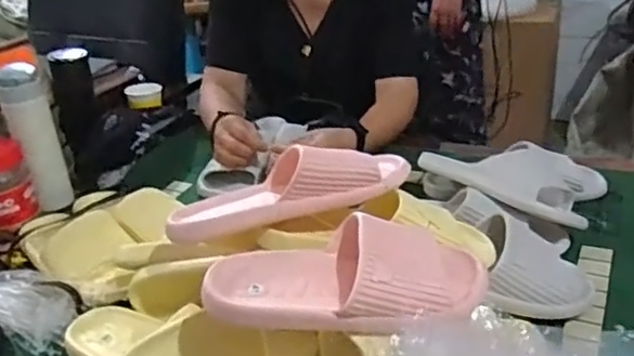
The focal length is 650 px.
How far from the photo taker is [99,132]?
1093 millimetres

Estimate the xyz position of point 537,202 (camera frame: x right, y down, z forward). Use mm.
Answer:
(269, 31, 786)

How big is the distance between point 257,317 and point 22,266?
17.87 inches

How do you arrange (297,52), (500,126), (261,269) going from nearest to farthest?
1. (261,269)
2. (297,52)
3. (500,126)

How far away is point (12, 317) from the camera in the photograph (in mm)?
795

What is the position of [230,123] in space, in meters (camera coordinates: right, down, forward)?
(-0.129, -0.081, 0.985)

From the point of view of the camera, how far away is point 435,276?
0.577m

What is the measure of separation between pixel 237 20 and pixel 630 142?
2.597 feet

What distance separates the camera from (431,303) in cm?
56.3

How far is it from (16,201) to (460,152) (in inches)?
27.54

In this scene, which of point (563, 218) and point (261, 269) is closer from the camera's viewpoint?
point (261, 269)

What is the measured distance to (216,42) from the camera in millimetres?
1371

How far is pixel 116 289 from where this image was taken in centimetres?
81.5

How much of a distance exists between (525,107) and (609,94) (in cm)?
103.6

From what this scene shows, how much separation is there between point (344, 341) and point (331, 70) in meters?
1.171

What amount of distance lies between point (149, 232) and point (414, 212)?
40.2 cm

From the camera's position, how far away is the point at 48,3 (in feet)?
5.712

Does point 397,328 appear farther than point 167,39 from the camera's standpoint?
No

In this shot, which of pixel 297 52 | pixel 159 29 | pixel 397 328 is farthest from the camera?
pixel 159 29

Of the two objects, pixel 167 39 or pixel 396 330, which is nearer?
pixel 396 330

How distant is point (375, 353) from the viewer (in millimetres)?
569

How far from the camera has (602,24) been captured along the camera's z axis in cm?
224.9

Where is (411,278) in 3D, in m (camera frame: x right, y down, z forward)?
(0.082, 0.088, 0.564)
